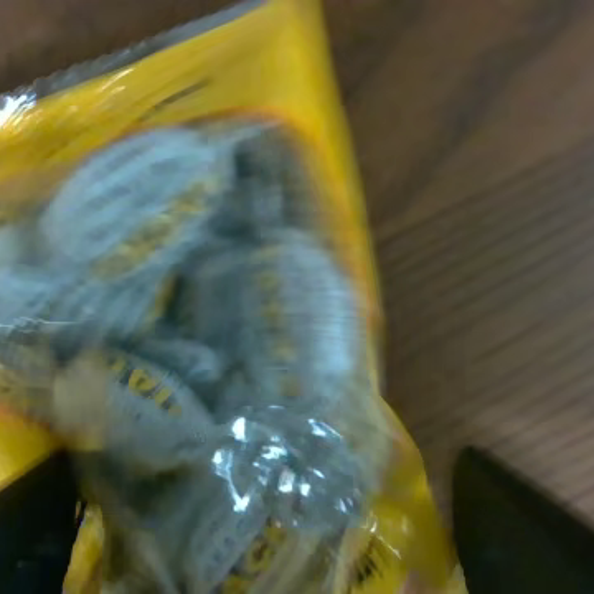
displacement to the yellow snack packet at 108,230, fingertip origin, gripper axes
Left by 2 cm; up by 5 cm; forward by 1 cm

